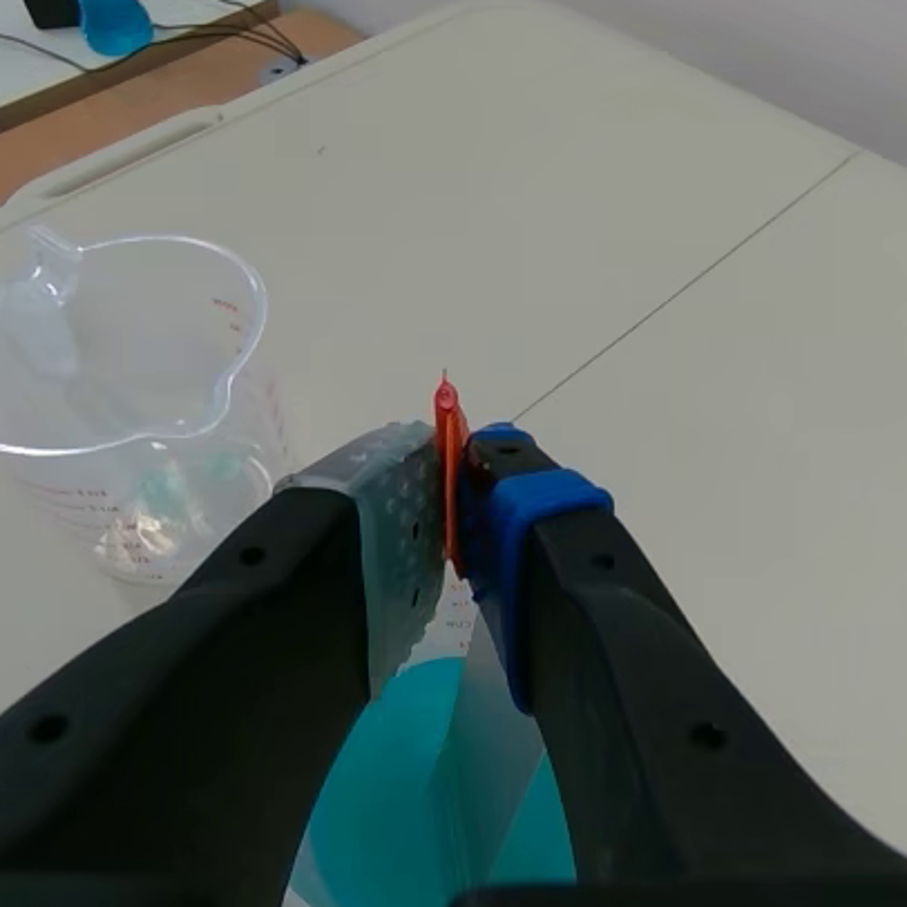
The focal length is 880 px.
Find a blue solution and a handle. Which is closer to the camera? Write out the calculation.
Blue solution: pixel (115, 18), depth ≈ 89.9 cm
Handle: pixel (195, 121), depth ≈ 48.3 cm
Compare the depths: 48.3 < 89.9
Answer: handle
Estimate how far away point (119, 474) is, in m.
0.234
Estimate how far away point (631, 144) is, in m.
0.457
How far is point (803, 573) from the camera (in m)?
0.303
